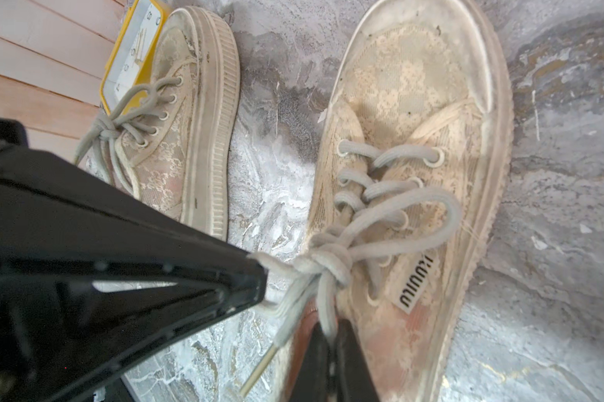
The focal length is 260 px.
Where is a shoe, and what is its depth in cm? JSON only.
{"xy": [414, 154], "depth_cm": 10.9}
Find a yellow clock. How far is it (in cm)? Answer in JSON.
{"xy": [129, 63], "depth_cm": 33.3}
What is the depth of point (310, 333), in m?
0.081
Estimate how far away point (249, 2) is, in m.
0.275
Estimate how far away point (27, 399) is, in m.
0.061
